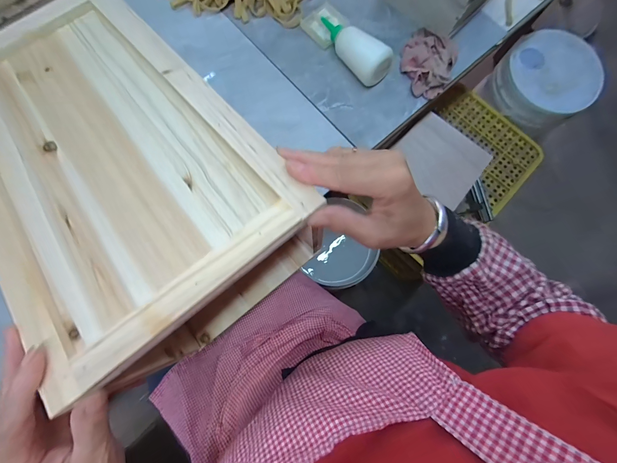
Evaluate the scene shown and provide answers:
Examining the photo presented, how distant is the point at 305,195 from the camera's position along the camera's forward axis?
8.78 inches

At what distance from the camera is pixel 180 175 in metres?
0.243

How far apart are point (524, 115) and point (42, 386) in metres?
1.284

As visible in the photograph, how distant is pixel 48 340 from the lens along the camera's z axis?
0.659 ft

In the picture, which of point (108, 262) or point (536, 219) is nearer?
point (108, 262)

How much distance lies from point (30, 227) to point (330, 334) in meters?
0.414

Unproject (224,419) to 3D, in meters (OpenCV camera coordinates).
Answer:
(-0.129, 0.290, 0.430)

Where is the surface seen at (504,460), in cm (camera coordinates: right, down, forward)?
(11.1, 13.0, 15.8)

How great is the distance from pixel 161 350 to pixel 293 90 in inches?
18.27

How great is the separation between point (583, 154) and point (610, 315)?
76.3 centimetres

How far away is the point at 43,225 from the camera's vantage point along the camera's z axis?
234 millimetres

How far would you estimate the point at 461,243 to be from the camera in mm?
272

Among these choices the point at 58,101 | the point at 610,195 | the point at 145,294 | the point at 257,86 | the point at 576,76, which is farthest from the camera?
the point at 610,195

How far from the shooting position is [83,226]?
23.5 centimetres

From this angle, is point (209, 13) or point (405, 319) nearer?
point (209, 13)

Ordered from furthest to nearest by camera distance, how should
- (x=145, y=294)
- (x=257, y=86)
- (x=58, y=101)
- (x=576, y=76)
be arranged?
(x=576, y=76)
(x=257, y=86)
(x=58, y=101)
(x=145, y=294)

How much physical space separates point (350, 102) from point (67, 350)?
0.514m

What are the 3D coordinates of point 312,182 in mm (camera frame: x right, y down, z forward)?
(3, -39, 221)

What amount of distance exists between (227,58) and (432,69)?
0.374 meters

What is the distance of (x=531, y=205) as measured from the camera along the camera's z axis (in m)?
1.382

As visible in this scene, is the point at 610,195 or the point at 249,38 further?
the point at 610,195

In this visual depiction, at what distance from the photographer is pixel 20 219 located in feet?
0.771

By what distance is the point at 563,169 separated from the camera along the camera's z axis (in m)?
1.344
